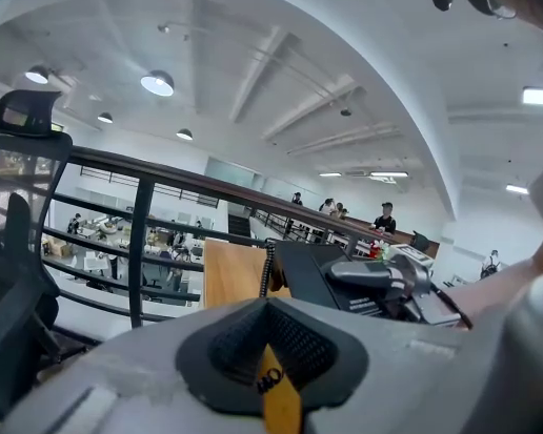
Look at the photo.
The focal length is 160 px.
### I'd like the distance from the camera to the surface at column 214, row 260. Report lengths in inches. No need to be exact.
That's 17 in.

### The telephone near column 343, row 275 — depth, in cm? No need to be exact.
19 cm or so.

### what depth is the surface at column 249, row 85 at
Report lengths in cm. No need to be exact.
About 294 cm from the camera.

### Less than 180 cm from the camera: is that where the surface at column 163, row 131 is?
No

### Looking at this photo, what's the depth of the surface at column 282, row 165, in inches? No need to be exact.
230 in.

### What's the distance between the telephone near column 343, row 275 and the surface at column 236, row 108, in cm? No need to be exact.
Roughly 507 cm.

